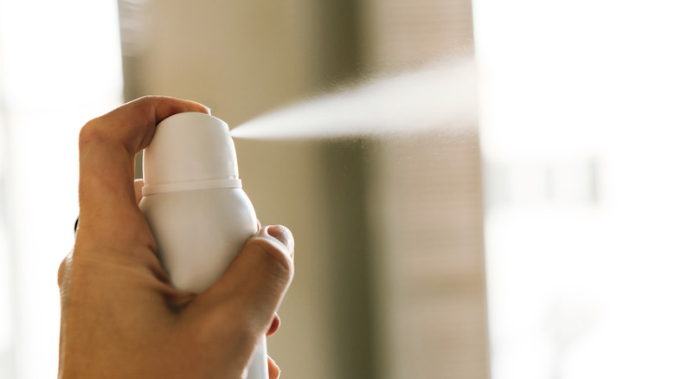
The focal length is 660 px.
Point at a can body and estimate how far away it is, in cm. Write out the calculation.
Pixel: (199, 232)
Edge pixels: (159, 256), (250, 202)
Size in the image = √((250 − 159)² + (256 − 202)²) = 106 px
True size ≈ 4.4 cm
Depth = focal length × true size / size in the image = 660 × 4.4 / 106 = 27.4 cm
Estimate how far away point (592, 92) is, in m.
0.385
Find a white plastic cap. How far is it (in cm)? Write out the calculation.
Pixel: (189, 155)
Edge pixels: (143, 164), (234, 147)
Size in the image = √((234 − 143)² + (164 − 147)²) = 93 px
True size ≈ 4.0 cm
Depth = focal length × true size / size in the image = 660 × 4.0 / 93 = 28.4 cm
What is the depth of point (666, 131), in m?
0.381
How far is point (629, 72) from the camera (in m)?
0.383
